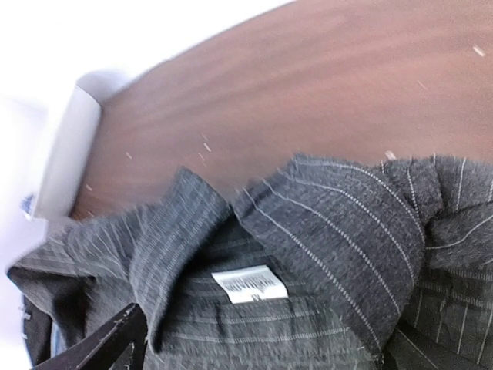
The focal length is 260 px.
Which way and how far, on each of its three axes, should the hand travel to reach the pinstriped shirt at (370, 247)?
3.8 cm right; 3.6 cm up; 0.1 cm forward

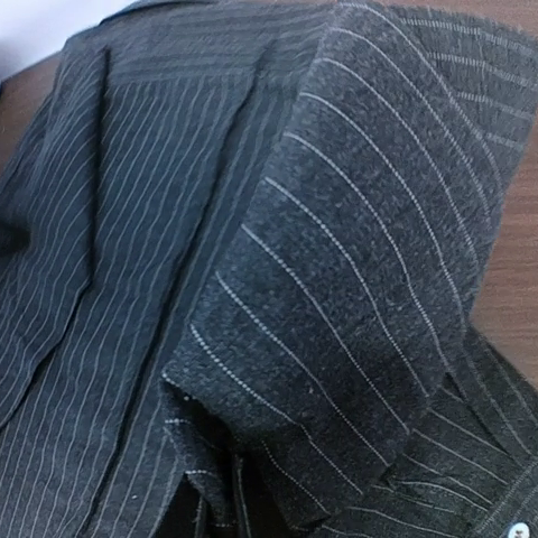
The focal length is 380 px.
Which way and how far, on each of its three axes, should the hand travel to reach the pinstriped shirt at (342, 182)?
3.5 cm right; 6.8 cm up; 4.2 cm forward

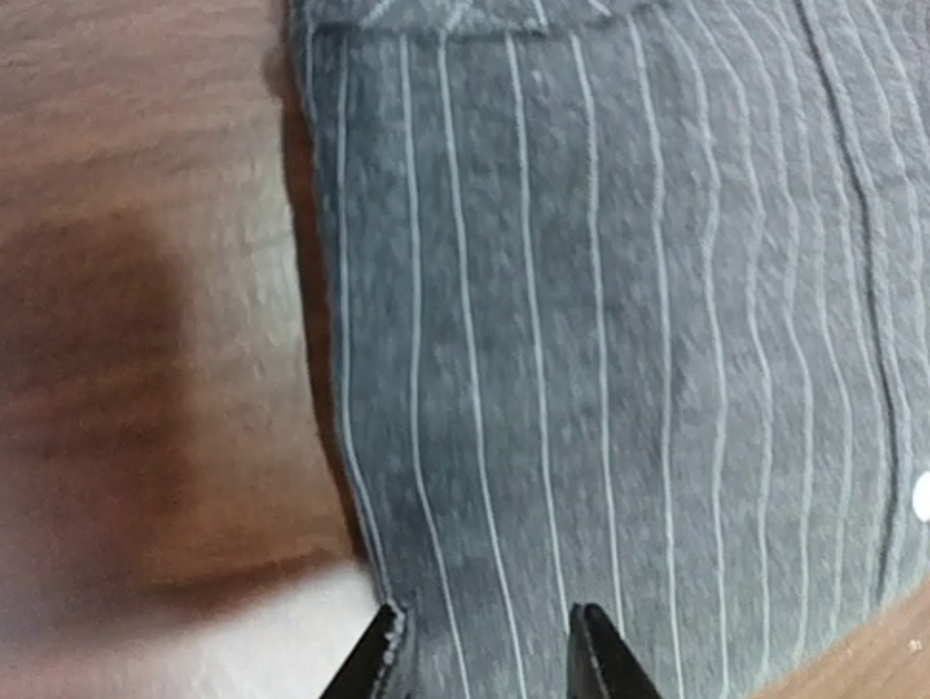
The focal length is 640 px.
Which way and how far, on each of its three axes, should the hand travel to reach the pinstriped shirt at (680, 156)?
3.6 cm right; 6.3 cm up; 5.6 cm forward

